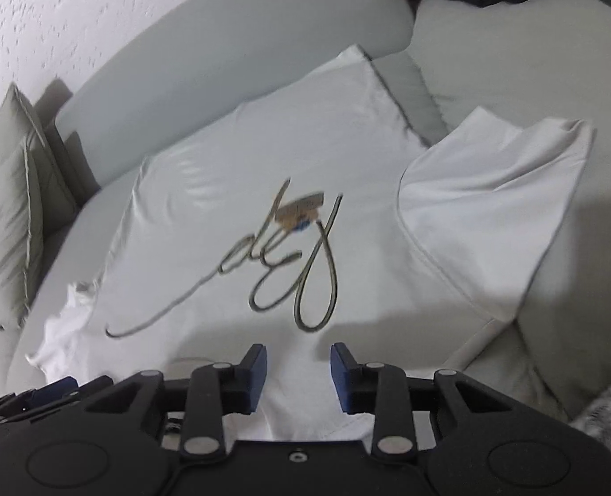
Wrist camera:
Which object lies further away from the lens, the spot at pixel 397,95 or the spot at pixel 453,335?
The spot at pixel 397,95
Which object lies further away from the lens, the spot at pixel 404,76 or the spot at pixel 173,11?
The spot at pixel 173,11
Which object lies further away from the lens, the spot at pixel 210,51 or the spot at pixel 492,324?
The spot at pixel 210,51
